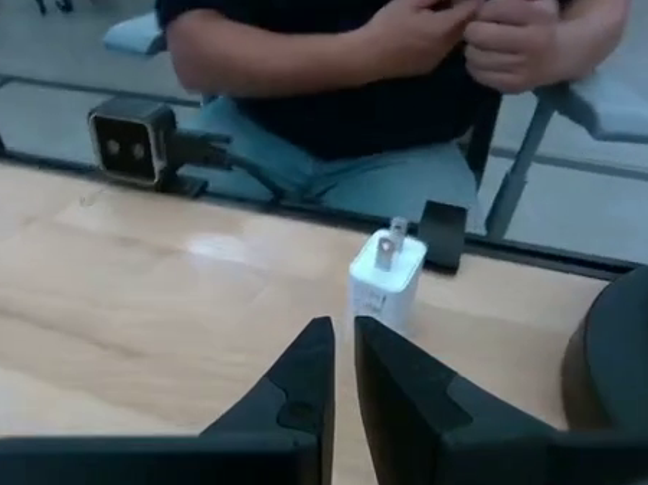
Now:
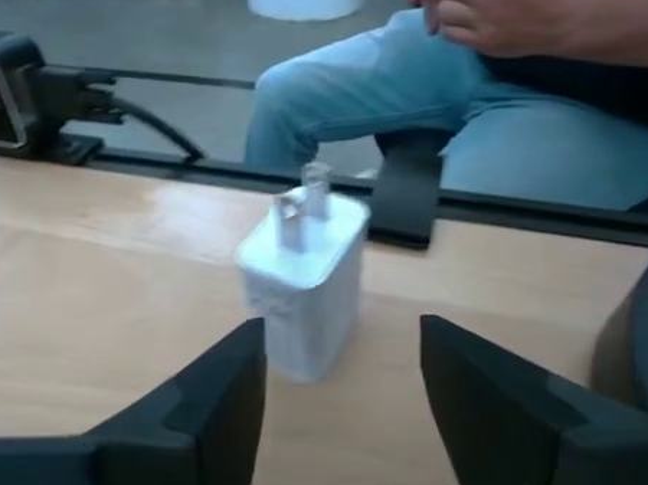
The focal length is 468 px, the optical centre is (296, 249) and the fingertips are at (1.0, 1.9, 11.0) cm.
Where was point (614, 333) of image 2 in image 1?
[575, 333]
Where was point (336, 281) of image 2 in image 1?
[408, 289]
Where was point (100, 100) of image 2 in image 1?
[218, 154]
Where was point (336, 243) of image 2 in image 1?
[407, 267]
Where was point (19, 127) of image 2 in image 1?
[157, 170]
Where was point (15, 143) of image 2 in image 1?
[152, 181]
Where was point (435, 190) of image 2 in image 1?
[462, 233]
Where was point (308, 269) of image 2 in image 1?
[393, 281]
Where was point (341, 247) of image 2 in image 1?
[411, 269]
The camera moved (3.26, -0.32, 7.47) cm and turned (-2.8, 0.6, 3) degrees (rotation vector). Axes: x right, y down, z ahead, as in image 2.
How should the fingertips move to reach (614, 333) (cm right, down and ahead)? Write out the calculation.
Same point in image 1: (575, 333)
Lens distortion: small
With the camera's turn undone = (575, 333) rotated by (2.8, -0.6, -3) degrees = (570, 295)
Disparity in x = 570 - 614 = -44 px
Pixels from centre = 570 - 296 = 274 px
Depth = (focal length * move right - pixels from centre * move ahead) / disparity = (468 * 3.26 - 274 * 7.47) / (-44) = (1525.68 - 2046.78) / (-44) = -521.1 / (-44) = 11.8 cm
Right of the camera = (x - centre x) * depth / focal length = (614 - 296) * 11.8 / 468 = 8.0 cm
Down from the camera = (y - centre y) * depth / focal length = (333 - 249) * 11.8 / 468 = 2.1 cm
Offset = (right, down, depth) - fingertips = (8.0, 2.1, 11.8) - (1.0, 1.9, 11.0) = (7.0, 0.2, 0.8) cm
If I closed now, would that point be between the fingertips? no
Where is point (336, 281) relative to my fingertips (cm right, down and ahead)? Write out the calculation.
Same point in image 1: (408, 289)
Lens distortion: small
With the camera's turn undone = (408, 289) rotated by (2.8, -0.6, -3) degrees = (404, 260)
Disparity in x = 404 - 336 = 68 px
Pixels from centre = 404 - 296 = 108 px
Depth = (focal length * move right - pixels from centre * move ahead) / disparity = (468 * 3.26 - 108 * 7.47) / 68 = (1525.68 - 806.76) / 68 = 718.92 / 68 = 10.6 cm
Right of the camera = (x - centre x) * depth / focal length = (336 - 296) * 10.6 / 468 = 0.9 cm
Down from the camera = (y - centre y) * depth / focal length = (281 - 249) * 10.6 / 468 = 0.7 cm
Offset = (right, down, depth) - fingertips = (0.9, 0.7, 10.6) - (1.0, 1.9, 11.0) = (-0.1, -1.2, -0.4) cm
If I closed now, would that point be between the fingertips? maybe
